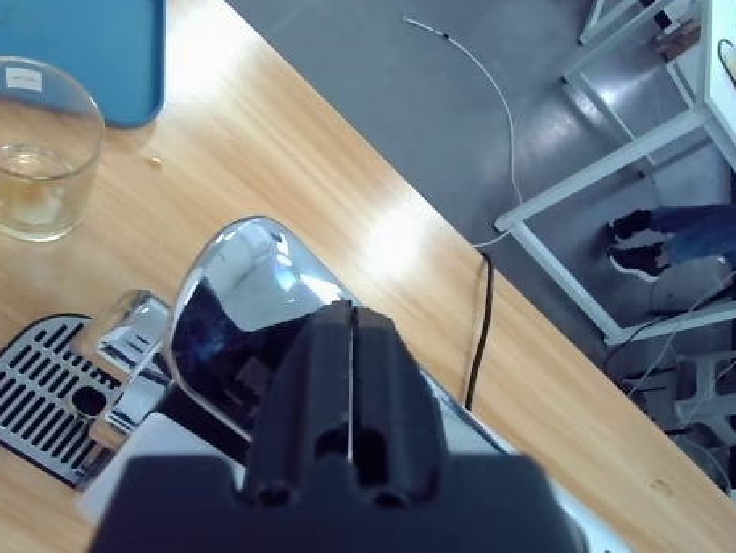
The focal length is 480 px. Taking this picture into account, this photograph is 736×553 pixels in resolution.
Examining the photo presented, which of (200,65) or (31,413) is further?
(200,65)

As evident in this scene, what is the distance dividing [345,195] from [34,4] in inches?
10.65

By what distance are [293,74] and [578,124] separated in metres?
2.407

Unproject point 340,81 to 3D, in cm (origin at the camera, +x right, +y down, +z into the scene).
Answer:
(-9.2, -62.1, 164.1)

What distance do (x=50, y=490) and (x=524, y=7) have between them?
115.24 inches

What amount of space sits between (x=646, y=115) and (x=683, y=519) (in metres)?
3.022

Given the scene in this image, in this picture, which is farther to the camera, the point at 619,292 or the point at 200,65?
the point at 619,292

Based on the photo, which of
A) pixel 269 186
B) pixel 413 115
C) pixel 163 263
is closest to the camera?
pixel 163 263

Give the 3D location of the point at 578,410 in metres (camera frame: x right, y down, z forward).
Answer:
(0.240, 0.152, 0.548)

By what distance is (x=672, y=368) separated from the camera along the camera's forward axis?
7.081 ft

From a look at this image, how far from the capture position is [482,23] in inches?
90.93

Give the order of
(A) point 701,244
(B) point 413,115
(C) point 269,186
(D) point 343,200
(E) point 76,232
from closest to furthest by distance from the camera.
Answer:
(E) point 76,232
(C) point 269,186
(D) point 343,200
(B) point 413,115
(A) point 701,244

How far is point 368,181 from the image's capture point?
0.484 metres

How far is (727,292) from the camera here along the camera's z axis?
6.707ft

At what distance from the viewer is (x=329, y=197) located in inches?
17.61

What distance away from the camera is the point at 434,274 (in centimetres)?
49.0

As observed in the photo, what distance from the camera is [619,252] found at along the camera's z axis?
224.2 centimetres

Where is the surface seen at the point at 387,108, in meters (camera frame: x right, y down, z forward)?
(0.062, -0.563, 1.735)

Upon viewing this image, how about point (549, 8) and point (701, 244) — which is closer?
point (701, 244)

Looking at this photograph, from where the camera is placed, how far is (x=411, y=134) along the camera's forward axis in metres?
1.763

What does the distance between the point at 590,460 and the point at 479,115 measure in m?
1.746

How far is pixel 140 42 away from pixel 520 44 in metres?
2.429

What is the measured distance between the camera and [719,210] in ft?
6.623
